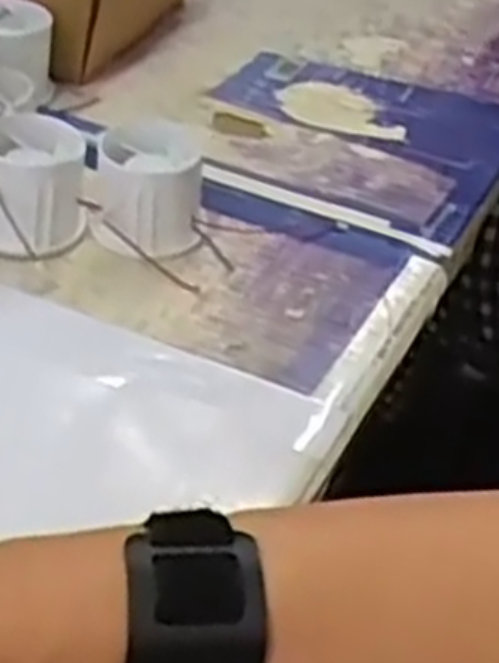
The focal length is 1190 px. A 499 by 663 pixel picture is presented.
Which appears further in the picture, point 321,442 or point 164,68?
point 164,68

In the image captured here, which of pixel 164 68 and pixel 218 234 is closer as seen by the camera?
pixel 218 234

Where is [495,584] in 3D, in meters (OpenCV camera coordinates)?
(0.065, 0.066, 0.320)

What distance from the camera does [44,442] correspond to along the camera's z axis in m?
0.508

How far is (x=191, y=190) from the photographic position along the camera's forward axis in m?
0.594

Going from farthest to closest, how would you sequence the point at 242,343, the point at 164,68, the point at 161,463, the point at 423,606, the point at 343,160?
the point at 164,68
the point at 343,160
the point at 242,343
the point at 161,463
the point at 423,606

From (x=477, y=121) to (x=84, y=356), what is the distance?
314mm

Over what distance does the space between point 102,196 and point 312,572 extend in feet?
1.004

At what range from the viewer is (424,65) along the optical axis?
0.783 meters

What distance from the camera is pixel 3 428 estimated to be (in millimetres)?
510

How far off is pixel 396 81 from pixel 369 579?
499mm

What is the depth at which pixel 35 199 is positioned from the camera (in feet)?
1.858

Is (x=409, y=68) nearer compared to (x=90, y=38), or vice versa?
(x=90, y=38)

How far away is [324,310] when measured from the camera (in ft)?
1.840

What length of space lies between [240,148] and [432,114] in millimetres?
130

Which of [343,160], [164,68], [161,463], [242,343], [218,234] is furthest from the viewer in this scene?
[164,68]

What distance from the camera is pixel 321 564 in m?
0.319

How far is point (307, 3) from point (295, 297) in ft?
1.105

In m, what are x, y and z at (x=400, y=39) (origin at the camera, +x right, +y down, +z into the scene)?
(0.105, -0.203, 0.807)

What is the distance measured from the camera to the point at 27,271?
1.865ft

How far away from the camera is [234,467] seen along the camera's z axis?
494mm

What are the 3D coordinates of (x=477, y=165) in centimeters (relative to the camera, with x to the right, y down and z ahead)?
(13.1, -9.5, 67.2)
